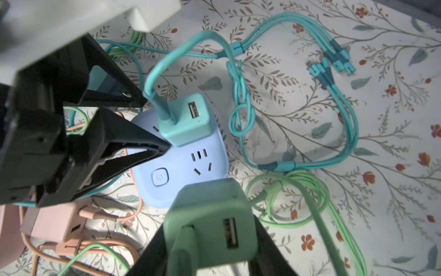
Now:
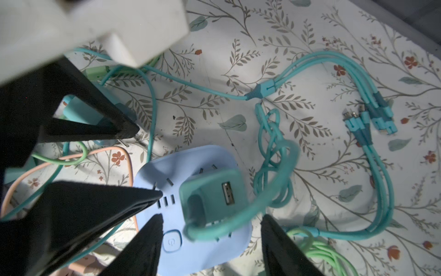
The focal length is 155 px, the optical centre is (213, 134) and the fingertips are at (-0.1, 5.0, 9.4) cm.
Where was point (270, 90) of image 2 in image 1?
[237, 50]
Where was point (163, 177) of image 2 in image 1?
[150, 125]
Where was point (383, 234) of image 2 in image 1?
[356, 162]
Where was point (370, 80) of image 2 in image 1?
[325, 32]
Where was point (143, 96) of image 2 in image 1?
[131, 72]
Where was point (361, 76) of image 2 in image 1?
[316, 29]
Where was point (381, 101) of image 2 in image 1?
[337, 47]
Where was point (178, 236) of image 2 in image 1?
[165, 172]
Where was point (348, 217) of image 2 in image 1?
[323, 151]
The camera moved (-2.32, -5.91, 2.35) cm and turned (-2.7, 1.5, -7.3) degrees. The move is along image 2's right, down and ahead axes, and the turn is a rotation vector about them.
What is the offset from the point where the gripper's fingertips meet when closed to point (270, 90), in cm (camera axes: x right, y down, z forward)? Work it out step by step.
Same point in image 1: (237, 50)
Lens distortion: small, but non-square pixels can throw off triangulation
Depth ≈ 16.6 cm
Right of the camera ≈ 6.1 cm
Down from the camera ≈ -4.4 cm
From the fingertips = (right, down, depth) − fingertips = (6.1, -4.4, 16.6) − (-0.1, 5.0, 9.4) = (6.2, -9.4, 7.2) cm
Would closing now pinch that exact spot? no
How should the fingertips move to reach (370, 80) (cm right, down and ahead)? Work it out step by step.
Same point in image 1: (325, 32)
Lens distortion: small, but non-square pixels can throw off triangulation
Depth ≈ 17.7 cm
Right of the camera ≈ 18.0 cm
Down from the camera ≈ -5.7 cm
From the fingertips = (right, down, depth) − fingertips = (18.0, -5.7, 17.7) − (-0.1, 5.0, 9.4) = (18.1, -10.7, 8.3) cm
Would closing now pinch that exact spot? no
